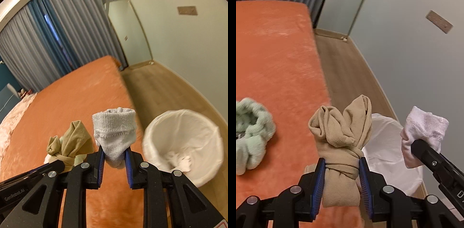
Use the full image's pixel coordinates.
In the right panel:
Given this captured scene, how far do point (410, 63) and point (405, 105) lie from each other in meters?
0.36

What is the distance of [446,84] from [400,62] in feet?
1.60

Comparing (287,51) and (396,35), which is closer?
(287,51)

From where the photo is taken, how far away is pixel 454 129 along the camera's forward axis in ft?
2.60

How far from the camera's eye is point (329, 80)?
128.4 cm

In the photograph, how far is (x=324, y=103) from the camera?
44.1 cm

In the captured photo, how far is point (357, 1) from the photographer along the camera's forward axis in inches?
62.94

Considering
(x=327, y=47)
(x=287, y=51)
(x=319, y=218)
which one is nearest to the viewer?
(x=319, y=218)

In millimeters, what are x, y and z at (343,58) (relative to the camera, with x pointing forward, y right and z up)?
(1620, -66, 640)

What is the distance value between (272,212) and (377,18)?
5.953 feet

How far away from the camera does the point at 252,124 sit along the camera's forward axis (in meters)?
0.26

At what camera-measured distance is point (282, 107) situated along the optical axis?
14.40 inches

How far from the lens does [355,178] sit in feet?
0.37

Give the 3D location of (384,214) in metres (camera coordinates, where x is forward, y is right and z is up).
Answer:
(0.060, 0.019, -0.050)

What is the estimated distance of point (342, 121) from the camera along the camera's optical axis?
12.1cm

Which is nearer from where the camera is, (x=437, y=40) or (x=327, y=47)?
(x=437, y=40)

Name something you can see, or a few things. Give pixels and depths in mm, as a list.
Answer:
- orange bed (245, 50): 430 mm
- bin (389, 149): 529 mm
- knotted tan stocking (341, 135): 115 mm
- fluffy green cloth (238, 133): 247 mm

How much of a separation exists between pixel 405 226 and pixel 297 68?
52.1 cm
